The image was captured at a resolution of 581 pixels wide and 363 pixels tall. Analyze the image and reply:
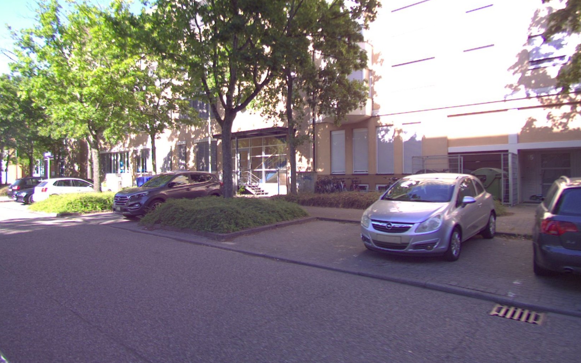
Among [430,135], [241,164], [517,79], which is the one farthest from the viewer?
[241,164]

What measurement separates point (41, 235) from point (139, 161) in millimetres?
26744

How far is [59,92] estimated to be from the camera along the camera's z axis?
52.9 feet

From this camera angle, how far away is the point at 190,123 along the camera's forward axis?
23881mm

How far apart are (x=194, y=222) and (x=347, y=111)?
29.7ft

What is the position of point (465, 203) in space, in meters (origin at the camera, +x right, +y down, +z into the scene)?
(3.23, 0.39, 6.84)

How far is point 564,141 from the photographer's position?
14296mm

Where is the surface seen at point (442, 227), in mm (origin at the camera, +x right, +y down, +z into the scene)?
(2511, 741, 6127)

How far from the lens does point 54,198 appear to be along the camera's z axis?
15.9 m

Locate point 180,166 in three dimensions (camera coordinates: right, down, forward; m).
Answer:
(-9.25, -1.24, 29.28)

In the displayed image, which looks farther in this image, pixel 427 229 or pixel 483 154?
pixel 483 154

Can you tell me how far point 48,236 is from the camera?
9.15 meters

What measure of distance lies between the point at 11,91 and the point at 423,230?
37800 mm

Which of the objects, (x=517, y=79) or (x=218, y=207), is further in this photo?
(x=517, y=79)

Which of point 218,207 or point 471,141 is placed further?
point 471,141

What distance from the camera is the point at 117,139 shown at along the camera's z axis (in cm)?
2615

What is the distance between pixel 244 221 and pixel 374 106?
1192 cm

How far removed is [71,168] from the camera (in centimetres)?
4239

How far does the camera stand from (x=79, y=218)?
13.7 metres

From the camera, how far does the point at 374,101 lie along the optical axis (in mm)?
18753

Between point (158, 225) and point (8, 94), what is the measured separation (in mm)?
29342

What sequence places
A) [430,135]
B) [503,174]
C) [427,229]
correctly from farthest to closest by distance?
[430,135] > [503,174] > [427,229]

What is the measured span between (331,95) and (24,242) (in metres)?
11.3
